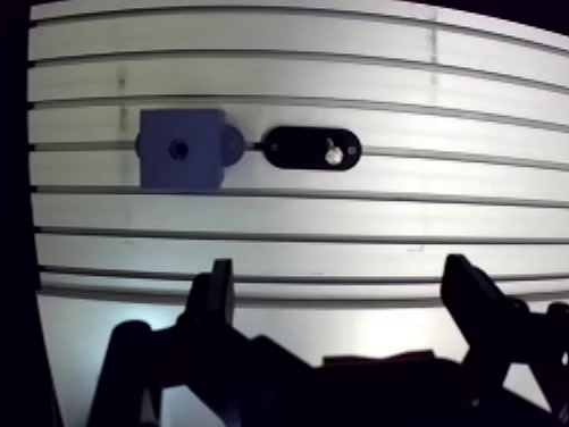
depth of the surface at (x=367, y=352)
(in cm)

51.3 cm

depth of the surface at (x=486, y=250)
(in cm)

50.4 cm

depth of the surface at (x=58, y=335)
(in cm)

48.6 cm

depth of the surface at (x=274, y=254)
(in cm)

49.0 cm

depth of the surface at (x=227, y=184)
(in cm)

47.1 cm

